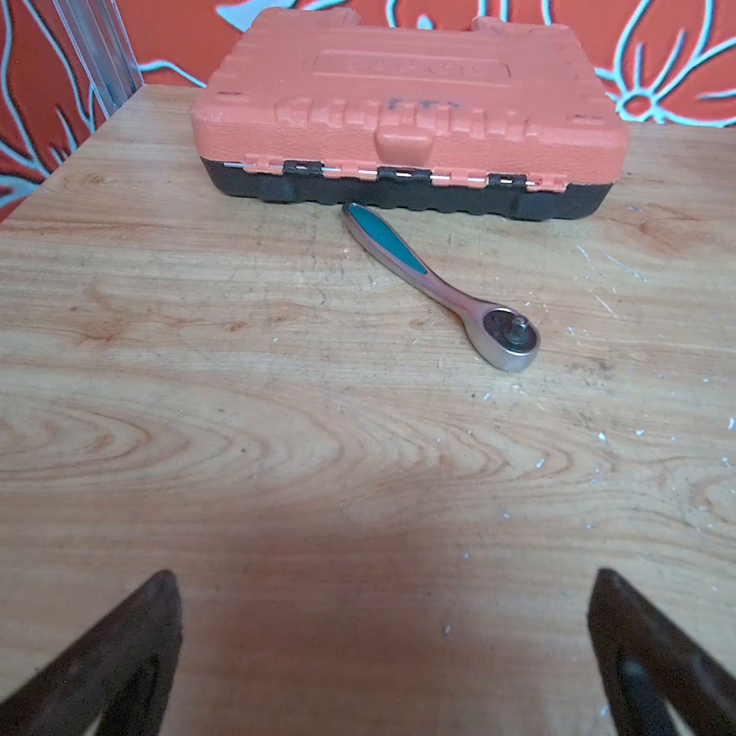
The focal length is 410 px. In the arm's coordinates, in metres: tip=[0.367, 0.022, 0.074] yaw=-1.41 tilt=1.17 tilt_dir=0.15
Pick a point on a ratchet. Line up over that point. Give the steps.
Ratchet: pixel (443, 294)
Spot straight below the gripper: (381, 633)
Offset right in the picture ≈ 0.034 m
Offset up in the picture ≈ 0.145 m
Picture right, in the arm's axes = (cos(yaw), sin(yaw)) = (cos(-1.41), sin(-1.41)) = (0.160, -0.987)
Picture up, in the arm's axes = (-sin(yaw), cos(yaw)) = (0.987, 0.160)
Move = offset right × picture right + offset up × picture up = 0.034 × (0.160, -0.987) + 0.145 × (0.987, 0.160) = (0.149, -0.010) m
New position = tip + move = (0.367, 0.022) + (0.149, -0.010) = (0.516, 0.012) m
Length of the move = √(0.149² + (-0.010)²) = 0.149 m
Lined up before moving (within 0.02 m)? 0.149 ≥ 0.02, so no
